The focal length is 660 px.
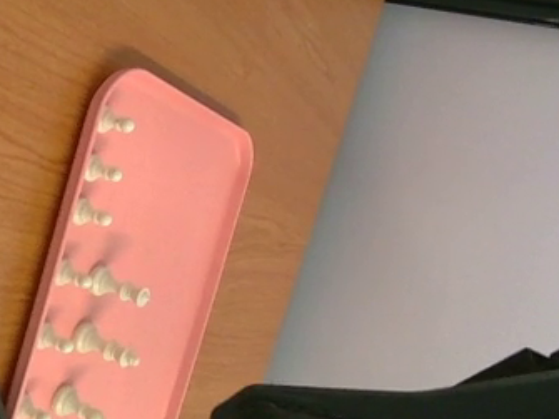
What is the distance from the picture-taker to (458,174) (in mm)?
835

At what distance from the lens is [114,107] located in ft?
1.242

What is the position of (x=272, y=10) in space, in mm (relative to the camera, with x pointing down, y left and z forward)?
(-164, 6, 548)

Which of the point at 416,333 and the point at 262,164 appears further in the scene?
the point at 416,333

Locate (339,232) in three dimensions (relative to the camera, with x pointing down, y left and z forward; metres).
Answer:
(0.031, -0.078, 0.868)

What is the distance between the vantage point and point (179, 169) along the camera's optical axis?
0.468 meters

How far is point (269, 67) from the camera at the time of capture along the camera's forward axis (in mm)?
570

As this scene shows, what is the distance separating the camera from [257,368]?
0.759 meters

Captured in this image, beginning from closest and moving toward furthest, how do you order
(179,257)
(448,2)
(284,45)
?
1. (179,257)
2. (284,45)
3. (448,2)

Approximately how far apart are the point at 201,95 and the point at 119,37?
110 millimetres

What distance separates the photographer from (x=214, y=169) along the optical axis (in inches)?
20.44

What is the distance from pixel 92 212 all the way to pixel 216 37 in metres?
0.172

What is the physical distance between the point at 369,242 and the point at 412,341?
0.443 ft

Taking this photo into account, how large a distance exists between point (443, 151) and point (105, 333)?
21.48 inches

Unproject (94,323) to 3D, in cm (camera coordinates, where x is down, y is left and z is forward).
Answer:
(7.4, 12.2, 41.8)

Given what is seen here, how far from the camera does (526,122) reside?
0.821 meters

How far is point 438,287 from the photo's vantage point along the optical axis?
81.9 cm

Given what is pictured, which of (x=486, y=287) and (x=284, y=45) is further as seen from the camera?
(x=486, y=287)

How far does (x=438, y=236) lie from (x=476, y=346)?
14.1 cm

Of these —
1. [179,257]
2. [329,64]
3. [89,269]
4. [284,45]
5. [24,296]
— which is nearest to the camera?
[24,296]

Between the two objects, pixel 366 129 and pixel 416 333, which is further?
pixel 366 129

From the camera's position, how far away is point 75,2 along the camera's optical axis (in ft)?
1.093

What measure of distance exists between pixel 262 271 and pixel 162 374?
0.191 metres
